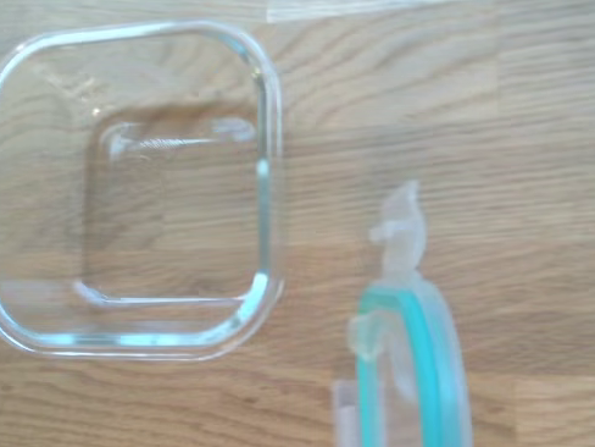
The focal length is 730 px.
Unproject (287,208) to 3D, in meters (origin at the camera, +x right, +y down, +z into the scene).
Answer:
(-0.005, -0.007, 0.319)

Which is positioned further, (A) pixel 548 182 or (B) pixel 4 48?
(B) pixel 4 48

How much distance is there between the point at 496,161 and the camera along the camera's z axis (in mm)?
296

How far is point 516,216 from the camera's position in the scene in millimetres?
292

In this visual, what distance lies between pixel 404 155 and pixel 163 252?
0.12 meters

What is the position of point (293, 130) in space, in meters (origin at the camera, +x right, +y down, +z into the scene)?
(-0.002, -0.041, 0.322)

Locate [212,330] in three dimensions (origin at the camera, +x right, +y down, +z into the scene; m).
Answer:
(-0.035, 0.044, 0.303)

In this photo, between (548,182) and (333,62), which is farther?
(333,62)

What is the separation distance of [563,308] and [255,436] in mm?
136

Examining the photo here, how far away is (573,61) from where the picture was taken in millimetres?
293

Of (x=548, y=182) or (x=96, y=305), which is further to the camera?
(x=96, y=305)

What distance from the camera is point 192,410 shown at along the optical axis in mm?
320

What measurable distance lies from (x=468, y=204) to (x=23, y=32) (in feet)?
0.78

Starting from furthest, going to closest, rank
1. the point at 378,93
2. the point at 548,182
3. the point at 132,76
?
the point at 132,76 > the point at 378,93 > the point at 548,182

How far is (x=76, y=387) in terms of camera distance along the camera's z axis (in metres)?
0.34

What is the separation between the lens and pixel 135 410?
327mm

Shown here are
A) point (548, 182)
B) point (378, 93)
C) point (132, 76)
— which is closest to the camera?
point (548, 182)

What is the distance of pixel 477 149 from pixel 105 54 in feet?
0.60

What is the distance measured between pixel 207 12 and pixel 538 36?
148mm

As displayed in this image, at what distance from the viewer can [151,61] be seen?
0.34 meters

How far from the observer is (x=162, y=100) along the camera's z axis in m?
0.34

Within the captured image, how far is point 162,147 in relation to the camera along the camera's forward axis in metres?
0.34

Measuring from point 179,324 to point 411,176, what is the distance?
0.12 metres
